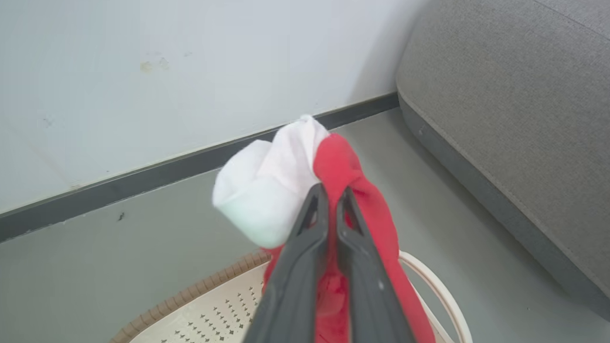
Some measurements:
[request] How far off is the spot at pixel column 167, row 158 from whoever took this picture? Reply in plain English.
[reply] Somewhere near 471 millimeters.
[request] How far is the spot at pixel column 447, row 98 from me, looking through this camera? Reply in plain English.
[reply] Maybe 407 millimeters.
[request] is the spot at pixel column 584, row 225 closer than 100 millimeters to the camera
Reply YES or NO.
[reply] NO
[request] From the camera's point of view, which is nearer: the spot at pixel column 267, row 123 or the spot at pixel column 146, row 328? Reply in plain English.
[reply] It's the spot at pixel column 146, row 328.
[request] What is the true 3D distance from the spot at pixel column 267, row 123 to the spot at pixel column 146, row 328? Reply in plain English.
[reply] Somewhere around 358 millimeters.
